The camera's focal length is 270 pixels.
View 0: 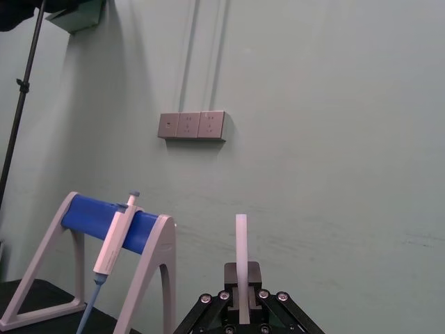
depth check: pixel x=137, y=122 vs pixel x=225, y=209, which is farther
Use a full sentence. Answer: Comparing how far pixel x=137, y=122 and pixel x=225, y=209 are from the camera, the farther is pixel x=137, y=122.
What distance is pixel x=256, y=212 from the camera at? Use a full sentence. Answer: The range from the camera to pixel x=256, y=212 is 78.3 cm.
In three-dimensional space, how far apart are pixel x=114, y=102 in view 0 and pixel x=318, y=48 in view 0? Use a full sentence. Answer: Pixel x=114, y=102 in view 0 and pixel x=318, y=48 in view 0 are 84.9 cm apart.
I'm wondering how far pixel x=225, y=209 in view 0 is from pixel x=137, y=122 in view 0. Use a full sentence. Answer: Pixel x=137, y=122 in view 0 and pixel x=225, y=209 in view 0 sit about 52.2 cm from each other.
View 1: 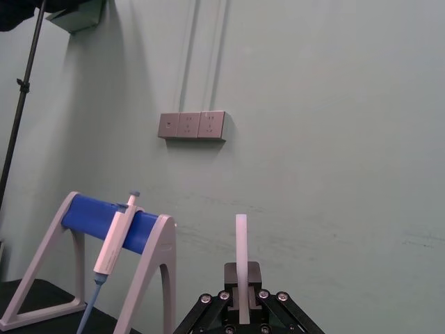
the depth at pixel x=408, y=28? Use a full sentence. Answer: The camera is separated from pixel x=408, y=28 by 65.1 cm.
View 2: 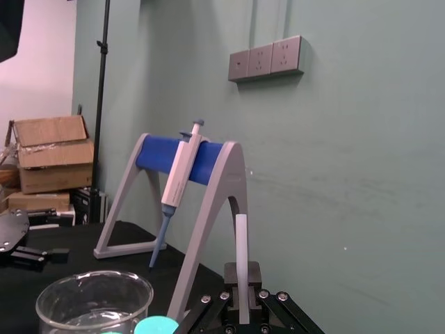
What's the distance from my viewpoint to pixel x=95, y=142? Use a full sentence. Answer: Relative to the camera, pixel x=95, y=142 sits at a depth of 112.4 cm.
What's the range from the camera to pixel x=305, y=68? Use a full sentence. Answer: In this image, the depth of pixel x=305, y=68 is roughly 73.3 cm.
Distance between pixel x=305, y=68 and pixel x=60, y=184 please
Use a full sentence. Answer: The real-world distance between pixel x=305, y=68 and pixel x=60, y=184 is approximately 162.4 cm.
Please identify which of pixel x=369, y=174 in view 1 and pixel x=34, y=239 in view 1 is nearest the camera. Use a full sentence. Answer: Of the two, pixel x=369, y=174 in view 1 and pixel x=34, y=239 in view 1, the one nearest the camera is pixel x=369, y=174 in view 1.
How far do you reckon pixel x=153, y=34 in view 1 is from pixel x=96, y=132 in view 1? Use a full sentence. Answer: The real-world distance between pixel x=153, y=34 in view 1 and pixel x=96, y=132 in view 1 is approximately 48.6 cm.
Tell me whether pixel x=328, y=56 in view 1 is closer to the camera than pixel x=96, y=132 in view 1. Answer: Yes
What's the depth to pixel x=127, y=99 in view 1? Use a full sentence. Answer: The range from the camera to pixel x=127, y=99 in view 1 is 113.2 cm.
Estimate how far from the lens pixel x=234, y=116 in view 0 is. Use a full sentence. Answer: From the lens, pixel x=234, y=116 in view 0 is about 86.1 cm away.
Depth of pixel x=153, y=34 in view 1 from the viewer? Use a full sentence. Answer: Pixel x=153, y=34 in view 1 lies at roughly 110.5 cm from the camera.
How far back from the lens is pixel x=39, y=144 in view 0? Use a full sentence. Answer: From the lens, pixel x=39, y=144 in view 0 is about 146.1 cm away.
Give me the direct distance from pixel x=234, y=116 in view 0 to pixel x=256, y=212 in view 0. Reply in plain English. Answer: Straight-line distance, pixel x=234, y=116 in view 0 to pixel x=256, y=212 in view 0: 30.8 cm.
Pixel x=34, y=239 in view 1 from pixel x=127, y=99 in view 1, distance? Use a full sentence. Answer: As the crow flies, pixel x=34, y=239 in view 1 to pixel x=127, y=99 in view 1 is 87.2 cm.
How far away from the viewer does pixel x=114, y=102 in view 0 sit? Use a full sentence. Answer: Pixel x=114, y=102 in view 0 sits 117.5 cm from the camera.
